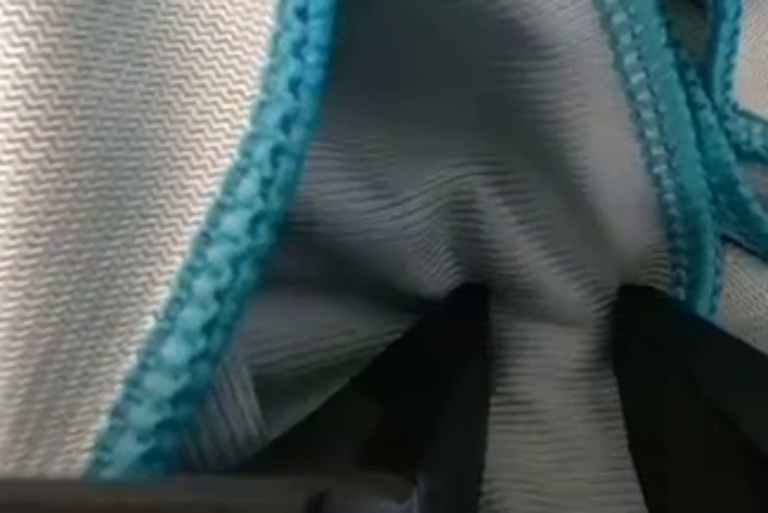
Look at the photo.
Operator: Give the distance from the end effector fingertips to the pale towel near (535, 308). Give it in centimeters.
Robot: 0.5 cm
